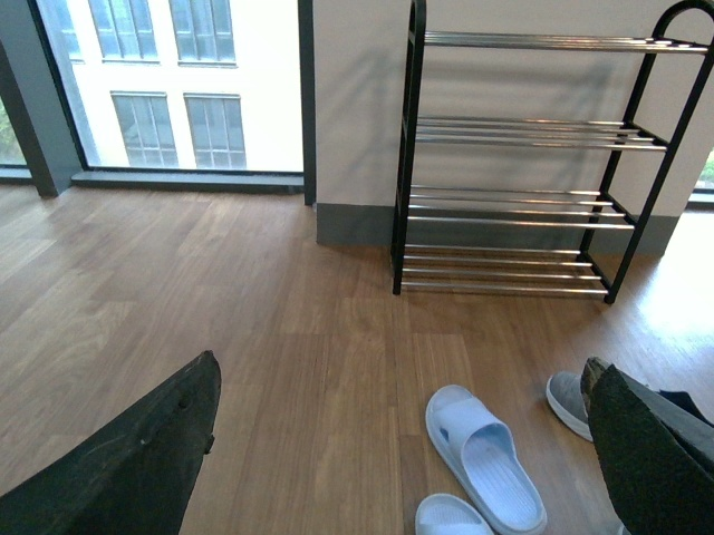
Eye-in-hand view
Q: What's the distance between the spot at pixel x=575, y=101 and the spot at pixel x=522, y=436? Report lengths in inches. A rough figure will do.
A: 30 inches.
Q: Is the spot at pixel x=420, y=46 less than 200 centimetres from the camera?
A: Yes.
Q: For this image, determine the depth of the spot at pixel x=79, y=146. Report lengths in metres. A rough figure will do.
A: 1.61 metres.
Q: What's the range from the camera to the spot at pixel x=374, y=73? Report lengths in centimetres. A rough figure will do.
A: 100 centimetres.
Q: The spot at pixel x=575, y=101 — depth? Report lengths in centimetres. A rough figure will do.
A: 101 centimetres.
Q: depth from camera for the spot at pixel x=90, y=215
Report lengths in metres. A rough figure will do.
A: 1.32 metres.
